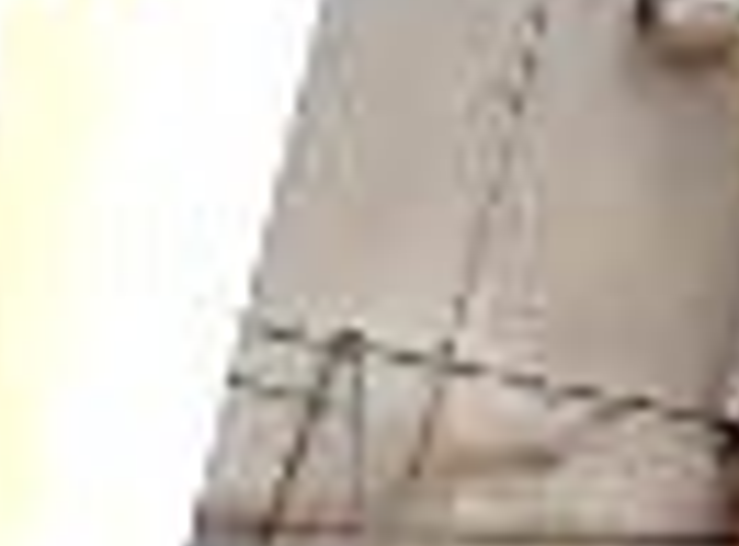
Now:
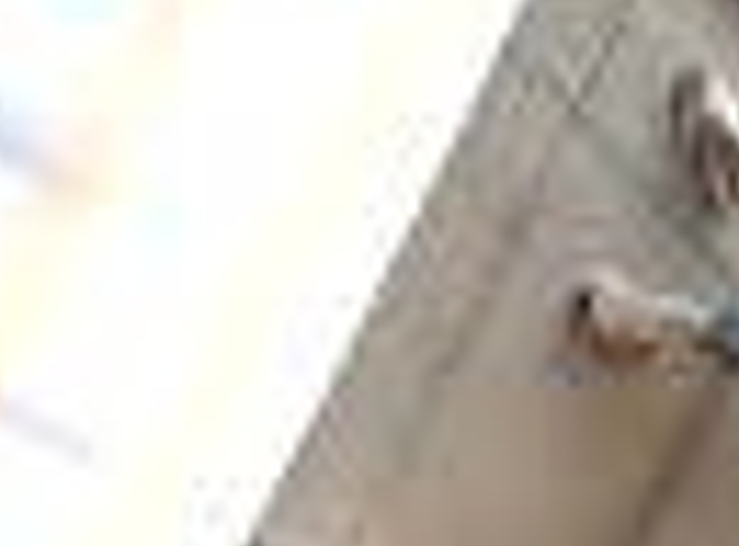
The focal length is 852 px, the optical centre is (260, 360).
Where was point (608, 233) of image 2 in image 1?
out of view
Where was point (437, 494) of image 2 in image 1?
[538, 247]
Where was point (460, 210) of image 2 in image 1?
out of view
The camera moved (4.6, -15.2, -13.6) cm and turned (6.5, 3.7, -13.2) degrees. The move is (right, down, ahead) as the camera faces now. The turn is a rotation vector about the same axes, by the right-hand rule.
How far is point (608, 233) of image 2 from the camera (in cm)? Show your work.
In image 1: out of view, so can't triangulate
Estimated depth ≈ 132.5 cm
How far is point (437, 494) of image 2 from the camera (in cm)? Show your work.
In image 1: (538, 247)
Lens distortion: too large to triangulate
Estimated depth ≈ 131.2 cm
